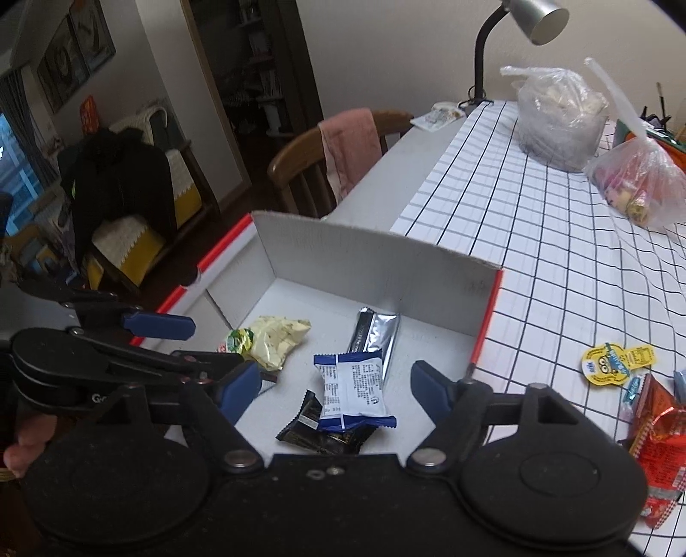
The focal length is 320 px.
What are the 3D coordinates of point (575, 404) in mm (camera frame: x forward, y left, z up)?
(243, -241, -114)

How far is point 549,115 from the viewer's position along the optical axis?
451 millimetres

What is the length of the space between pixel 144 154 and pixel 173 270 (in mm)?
682

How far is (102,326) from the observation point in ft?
0.546

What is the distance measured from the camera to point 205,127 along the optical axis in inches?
67.54

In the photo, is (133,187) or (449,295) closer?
(449,295)

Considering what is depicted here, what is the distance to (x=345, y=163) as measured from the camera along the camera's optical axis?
790mm

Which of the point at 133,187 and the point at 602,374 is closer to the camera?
the point at 602,374

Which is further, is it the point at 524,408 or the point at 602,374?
the point at 602,374

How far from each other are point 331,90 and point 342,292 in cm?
101.6

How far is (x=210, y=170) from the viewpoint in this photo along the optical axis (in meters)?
1.868

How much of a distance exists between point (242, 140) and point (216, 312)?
3.187 meters

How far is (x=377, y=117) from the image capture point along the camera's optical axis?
0.752 m

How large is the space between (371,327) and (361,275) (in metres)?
0.058

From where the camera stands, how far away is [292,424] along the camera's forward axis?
27.8cm

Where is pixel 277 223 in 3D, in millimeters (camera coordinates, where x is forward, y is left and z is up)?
(350, 68, 77)

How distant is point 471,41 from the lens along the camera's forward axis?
67.1 cm

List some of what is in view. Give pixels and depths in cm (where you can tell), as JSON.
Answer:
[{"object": "silver wrapper", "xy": [375, 334], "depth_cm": 31.9}, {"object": "yellow cartoon pack", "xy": [618, 362]}, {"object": "desk lamp", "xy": [532, 21]}, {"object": "green label", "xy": [243, 341], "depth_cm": 30.0}, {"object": "white cardboard box", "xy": [365, 261], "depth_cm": 32.4}]
